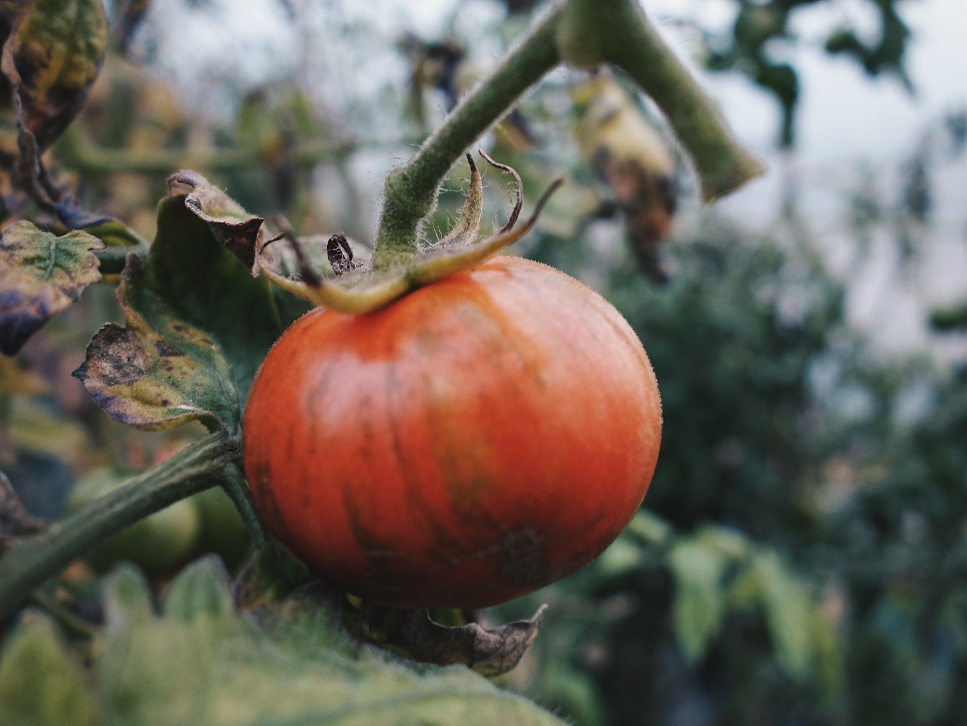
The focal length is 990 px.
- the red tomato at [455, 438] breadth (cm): 6.2
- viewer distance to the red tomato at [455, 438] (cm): 14.3
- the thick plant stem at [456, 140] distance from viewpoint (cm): 16.2
